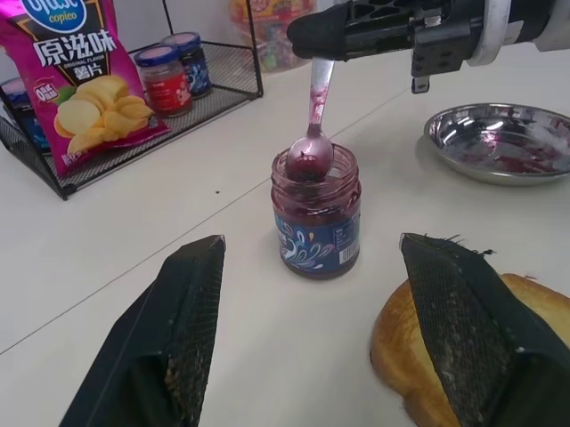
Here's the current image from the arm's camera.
Taking depth into account, what's the distance between point 471,306 and the spoon at pixel 312,133?
Answer:
Straight line: 16.4 centimeters.
Compute the norm of the vector from point 314,369 to point 201,196.
Answer:
19.9 centimeters or so.
From where this photo was taken, how far away is the spoon at pixel 312,133?
Answer:
21.4 centimeters or so.
the depth at point 203,128?
Answer:
44.8 centimeters, roughly.
